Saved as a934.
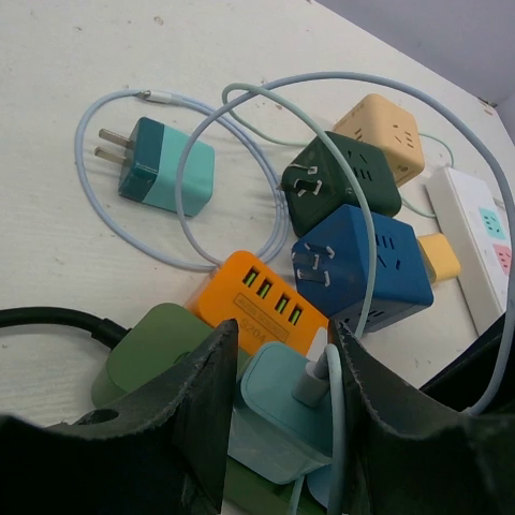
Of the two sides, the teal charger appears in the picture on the left.
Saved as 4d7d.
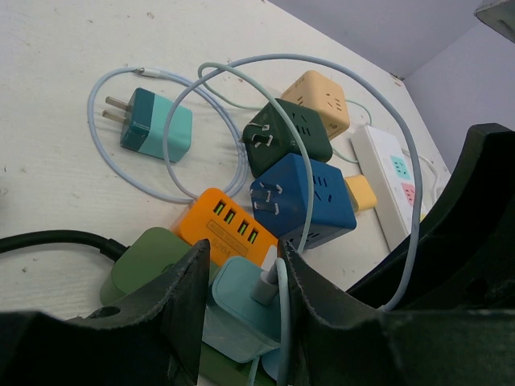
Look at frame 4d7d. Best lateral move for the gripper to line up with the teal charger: left.
